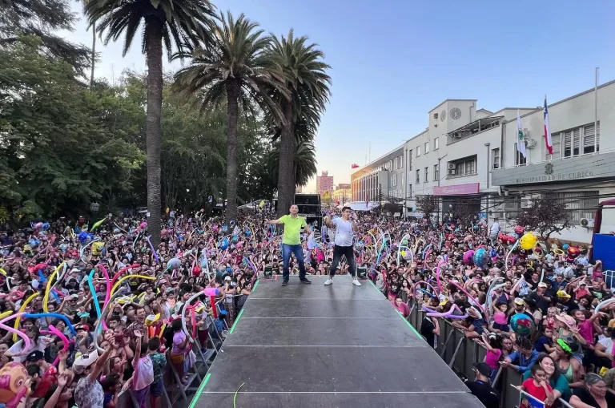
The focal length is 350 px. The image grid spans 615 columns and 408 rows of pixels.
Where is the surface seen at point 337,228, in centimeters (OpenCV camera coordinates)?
(63, 52, 735)

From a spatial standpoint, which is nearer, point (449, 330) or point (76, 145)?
point (449, 330)

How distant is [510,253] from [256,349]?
1304 centimetres

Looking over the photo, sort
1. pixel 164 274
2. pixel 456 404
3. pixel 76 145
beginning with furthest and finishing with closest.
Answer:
pixel 76 145
pixel 164 274
pixel 456 404

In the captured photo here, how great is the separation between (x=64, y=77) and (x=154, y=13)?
449 inches

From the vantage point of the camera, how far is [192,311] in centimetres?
664

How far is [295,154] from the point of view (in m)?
38.8

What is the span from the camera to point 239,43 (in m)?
19.8

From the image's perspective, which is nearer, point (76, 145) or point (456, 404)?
point (456, 404)

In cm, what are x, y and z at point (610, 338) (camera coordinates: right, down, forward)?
(496, 220, 576)

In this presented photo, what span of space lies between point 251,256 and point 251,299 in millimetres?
7361

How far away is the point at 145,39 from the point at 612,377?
19930 mm

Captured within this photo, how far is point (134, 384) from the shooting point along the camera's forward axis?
5062 mm

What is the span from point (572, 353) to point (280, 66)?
19614 mm

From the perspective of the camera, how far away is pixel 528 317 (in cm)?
629

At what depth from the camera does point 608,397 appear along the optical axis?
4.61 meters

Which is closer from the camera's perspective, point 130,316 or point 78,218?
point 130,316

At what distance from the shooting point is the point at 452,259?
1371 centimetres

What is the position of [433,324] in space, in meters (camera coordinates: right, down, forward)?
(2.71, 2.58, 7.55)

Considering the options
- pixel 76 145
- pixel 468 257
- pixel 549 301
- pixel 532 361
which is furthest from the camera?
pixel 76 145

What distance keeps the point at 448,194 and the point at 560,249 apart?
21730mm

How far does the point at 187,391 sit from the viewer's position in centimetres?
691

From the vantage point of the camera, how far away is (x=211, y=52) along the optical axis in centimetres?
1955
